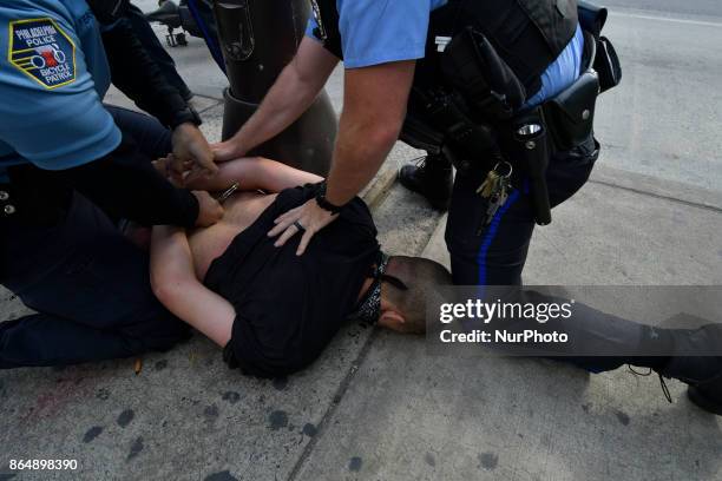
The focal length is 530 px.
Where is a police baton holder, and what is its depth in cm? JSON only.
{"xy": [535, 160], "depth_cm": 96.7}
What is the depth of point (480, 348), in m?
1.175
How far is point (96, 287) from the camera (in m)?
1.138
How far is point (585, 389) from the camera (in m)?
1.094
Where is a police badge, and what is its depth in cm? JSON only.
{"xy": [43, 52], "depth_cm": 81.0}
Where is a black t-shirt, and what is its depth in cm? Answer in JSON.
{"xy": [293, 287], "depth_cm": 106.6}
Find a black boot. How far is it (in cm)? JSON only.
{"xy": [430, 180], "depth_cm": 155.9}
